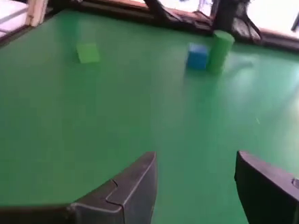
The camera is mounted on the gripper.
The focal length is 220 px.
[request] The green block at pixel <89, 52>: how wide?
[A] 0.6 inches
[B] 2.5 inches
[C] 1.2 inches
[reply] [C] 1.2 inches
[request] how far away is the green cylinder at pixel <220, 50> from the camera in this shot
[A] 13.8 inches
[B] 21.6 inches
[reply] [A] 13.8 inches
